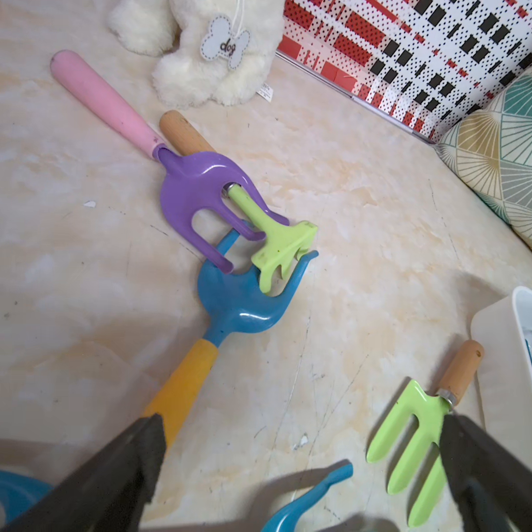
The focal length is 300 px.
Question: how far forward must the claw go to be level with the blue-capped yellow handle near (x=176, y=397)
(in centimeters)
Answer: Approx. 5.8 cm.

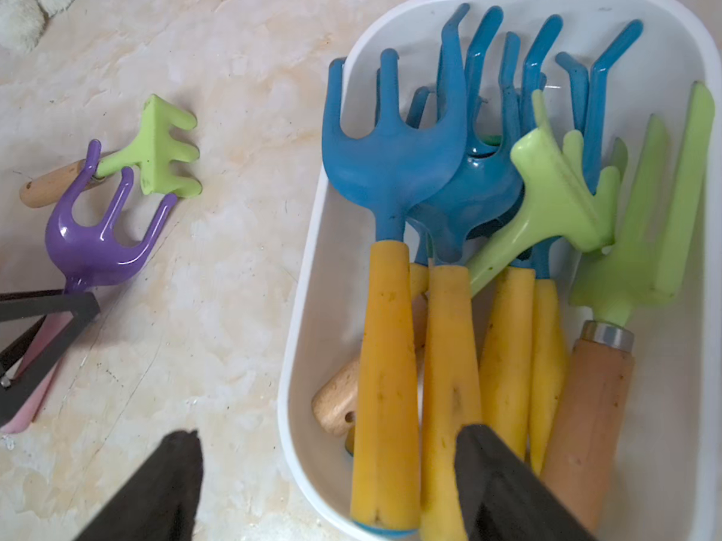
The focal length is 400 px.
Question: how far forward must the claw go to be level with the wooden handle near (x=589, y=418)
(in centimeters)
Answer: Approx. 5.4 cm.

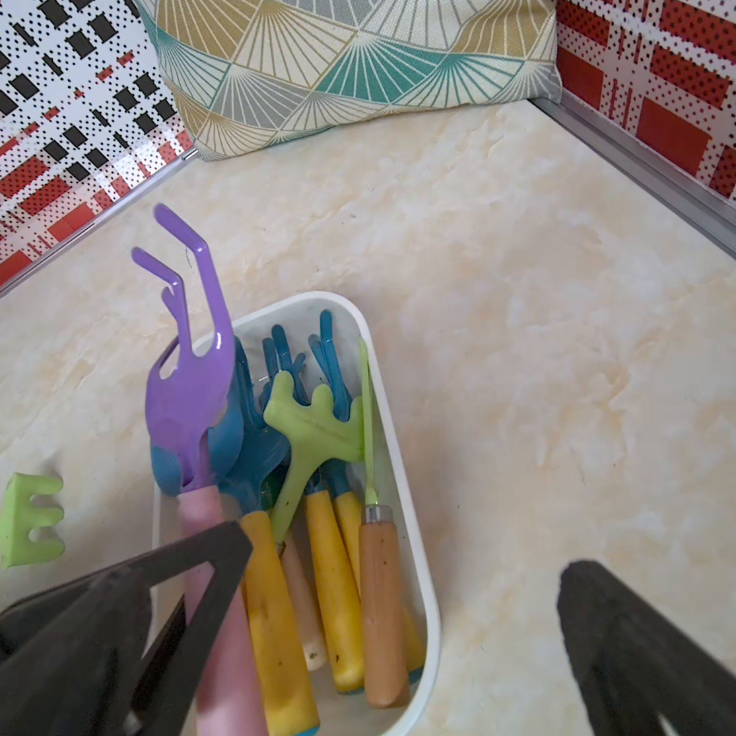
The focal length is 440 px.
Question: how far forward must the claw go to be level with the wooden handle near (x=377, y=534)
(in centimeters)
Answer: Approx. 11.6 cm.

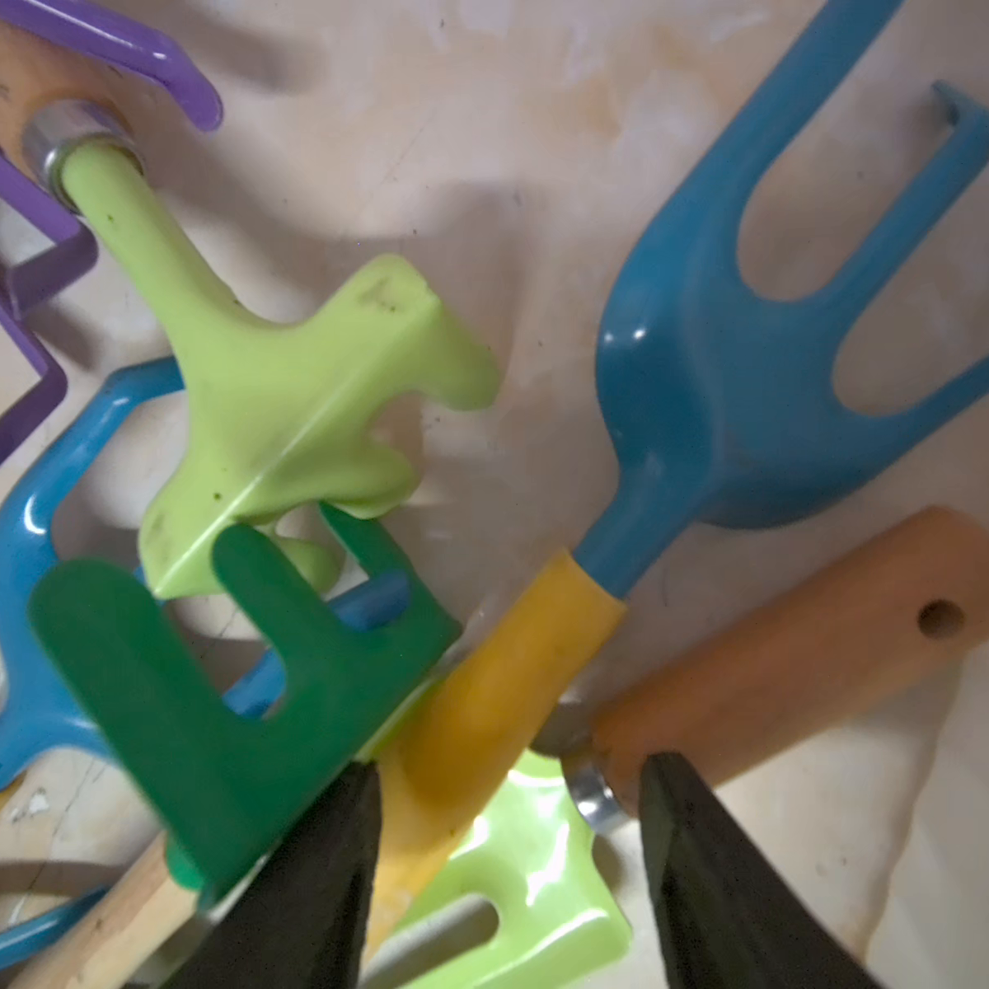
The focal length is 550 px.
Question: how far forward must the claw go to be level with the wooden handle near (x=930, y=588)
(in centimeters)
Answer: Approx. 1.7 cm.

